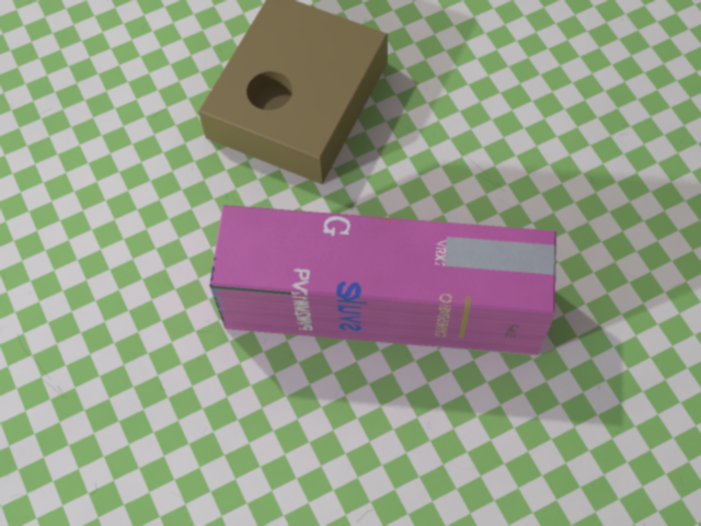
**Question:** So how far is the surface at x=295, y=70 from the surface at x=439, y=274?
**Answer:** about 11.4 centimetres

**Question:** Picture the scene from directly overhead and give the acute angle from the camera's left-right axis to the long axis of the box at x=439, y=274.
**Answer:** about 6 deg

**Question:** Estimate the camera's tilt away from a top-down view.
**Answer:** about 25 deg

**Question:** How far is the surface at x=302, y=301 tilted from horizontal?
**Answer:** about 90 deg

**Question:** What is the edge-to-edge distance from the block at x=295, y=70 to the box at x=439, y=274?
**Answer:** about 3.4 centimetres

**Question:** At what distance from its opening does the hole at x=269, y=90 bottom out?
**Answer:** about 1.0 centimetres

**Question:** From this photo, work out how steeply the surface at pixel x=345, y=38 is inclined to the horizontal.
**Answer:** about 0 deg

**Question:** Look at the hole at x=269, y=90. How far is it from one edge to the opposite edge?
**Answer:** about 1.8 centimetres

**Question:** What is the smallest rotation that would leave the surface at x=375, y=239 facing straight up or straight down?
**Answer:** about 0 deg

